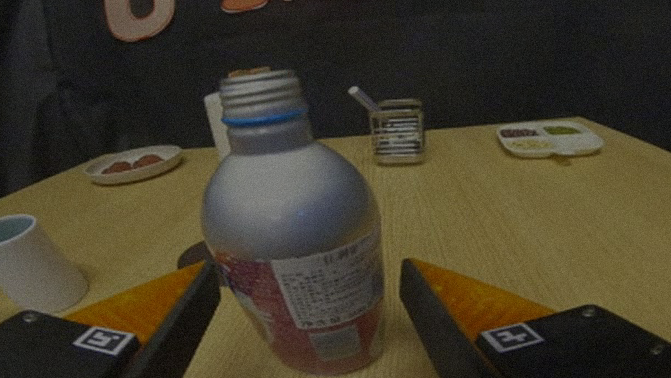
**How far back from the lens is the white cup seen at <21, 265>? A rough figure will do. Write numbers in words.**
One hundred ninety-four millimetres

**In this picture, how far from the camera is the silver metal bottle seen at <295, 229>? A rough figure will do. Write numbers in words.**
One hundred eighteen millimetres

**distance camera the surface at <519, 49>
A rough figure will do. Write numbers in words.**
Seven hundred six millimetres

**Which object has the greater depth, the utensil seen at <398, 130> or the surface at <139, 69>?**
The surface at <139, 69>

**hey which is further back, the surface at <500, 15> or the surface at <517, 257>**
The surface at <500, 15>

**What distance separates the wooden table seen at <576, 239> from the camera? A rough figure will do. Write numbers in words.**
Two hundred sixty-two millimetres

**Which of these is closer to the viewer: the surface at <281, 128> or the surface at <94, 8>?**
The surface at <281, 128>

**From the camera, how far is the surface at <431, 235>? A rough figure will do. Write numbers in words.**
Three hundred nineteen millimetres

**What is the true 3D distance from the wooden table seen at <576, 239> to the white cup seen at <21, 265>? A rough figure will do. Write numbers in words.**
Four hundred fifty-three millimetres

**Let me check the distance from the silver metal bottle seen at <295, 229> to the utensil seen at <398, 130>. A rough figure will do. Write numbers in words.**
Four hundred thirty-one millimetres

